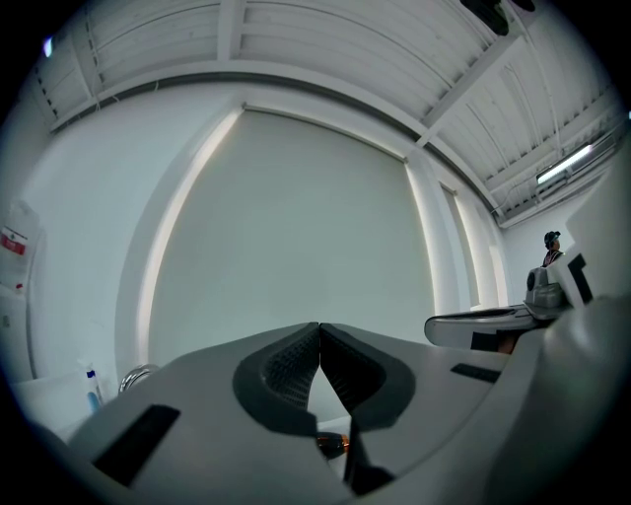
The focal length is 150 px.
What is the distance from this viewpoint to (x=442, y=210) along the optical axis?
3.025 feet

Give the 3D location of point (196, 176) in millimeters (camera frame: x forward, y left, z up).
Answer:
(562, 586, 369)

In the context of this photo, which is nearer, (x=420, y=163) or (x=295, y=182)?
(x=295, y=182)

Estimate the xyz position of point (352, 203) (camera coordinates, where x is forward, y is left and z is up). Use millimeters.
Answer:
(800, -197, 270)

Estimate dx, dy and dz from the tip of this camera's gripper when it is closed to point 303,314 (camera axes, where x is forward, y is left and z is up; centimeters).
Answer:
(43.7, 6.2, -18.7)

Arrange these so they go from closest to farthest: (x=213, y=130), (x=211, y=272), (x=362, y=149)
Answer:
(x=211, y=272) → (x=213, y=130) → (x=362, y=149)

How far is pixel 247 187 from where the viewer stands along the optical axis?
62.8 centimetres

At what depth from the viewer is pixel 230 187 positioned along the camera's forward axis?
60.1 centimetres

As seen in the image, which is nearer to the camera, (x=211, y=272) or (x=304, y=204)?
(x=211, y=272)

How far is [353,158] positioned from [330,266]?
2.680 feet

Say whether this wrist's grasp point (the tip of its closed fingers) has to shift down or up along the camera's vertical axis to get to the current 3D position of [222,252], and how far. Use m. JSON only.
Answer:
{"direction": "up", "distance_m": 0.052}

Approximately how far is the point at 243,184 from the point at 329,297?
64.5cm

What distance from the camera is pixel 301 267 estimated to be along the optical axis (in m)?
0.60

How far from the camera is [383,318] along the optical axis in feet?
2.15

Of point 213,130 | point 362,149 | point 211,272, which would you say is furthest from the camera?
point 362,149

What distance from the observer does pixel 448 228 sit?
0.88 m

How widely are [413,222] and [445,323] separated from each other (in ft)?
3.47

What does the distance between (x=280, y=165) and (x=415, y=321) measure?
3.791 feet

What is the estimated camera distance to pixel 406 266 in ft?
2.64

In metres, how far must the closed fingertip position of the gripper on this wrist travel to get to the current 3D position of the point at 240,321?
0.50

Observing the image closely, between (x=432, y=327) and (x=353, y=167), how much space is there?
102.8 centimetres

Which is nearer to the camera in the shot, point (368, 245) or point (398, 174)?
point (368, 245)

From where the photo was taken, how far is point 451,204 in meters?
1.39

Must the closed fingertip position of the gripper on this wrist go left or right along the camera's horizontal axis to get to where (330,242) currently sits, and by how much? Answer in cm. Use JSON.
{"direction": "right", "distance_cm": 5.5}

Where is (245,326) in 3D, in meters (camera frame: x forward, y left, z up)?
(0.469, 0.257, -0.269)

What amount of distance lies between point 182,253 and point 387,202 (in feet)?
3.75

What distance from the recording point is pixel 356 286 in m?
0.66
